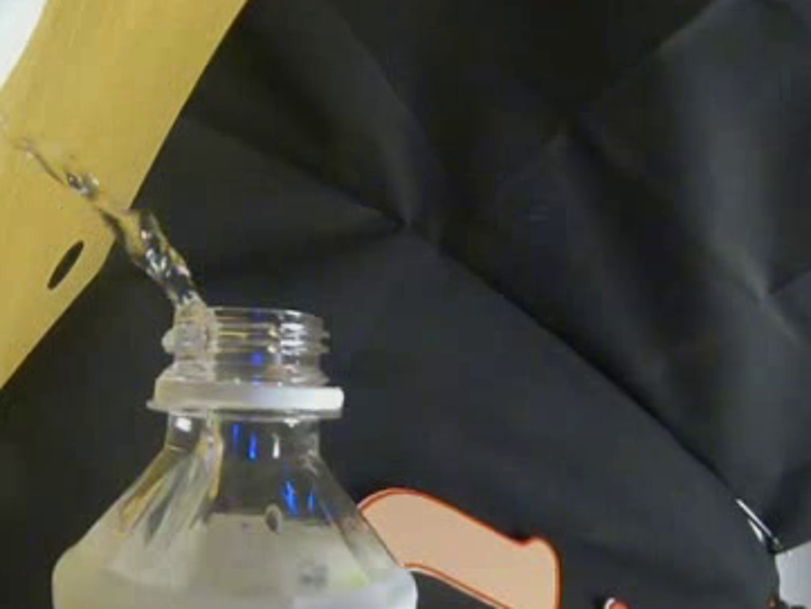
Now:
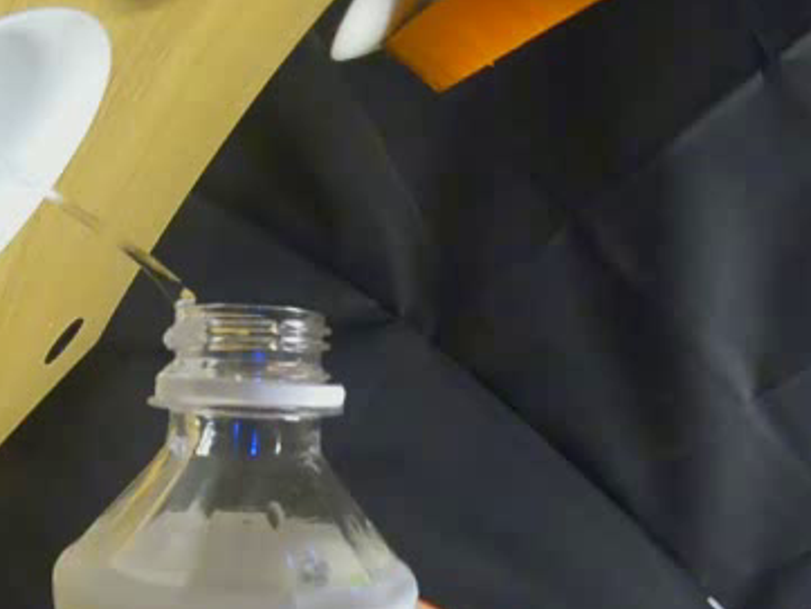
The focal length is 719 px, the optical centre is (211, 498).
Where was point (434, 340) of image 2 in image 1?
[441, 245]
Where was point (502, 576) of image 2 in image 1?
[526, 478]
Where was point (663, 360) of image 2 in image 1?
[674, 259]
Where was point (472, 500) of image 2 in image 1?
[491, 403]
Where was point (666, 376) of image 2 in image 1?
[677, 275]
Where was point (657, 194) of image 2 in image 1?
[652, 94]
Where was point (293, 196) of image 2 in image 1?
[280, 107]
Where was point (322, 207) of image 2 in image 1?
[314, 121]
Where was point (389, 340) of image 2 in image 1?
[396, 247]
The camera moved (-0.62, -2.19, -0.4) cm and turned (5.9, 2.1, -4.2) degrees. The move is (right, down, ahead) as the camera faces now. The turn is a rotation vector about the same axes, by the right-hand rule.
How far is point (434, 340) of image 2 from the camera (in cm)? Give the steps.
Match in image 1: (441, 245)
Lens distortion: too large to triangulate
Estimated depth ≈ 87.5 cm
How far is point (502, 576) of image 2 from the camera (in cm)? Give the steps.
Match in image 1: (526, 478)
Lens distortion: too large to triangulate
Estimated depth ≈ 79.1 cm
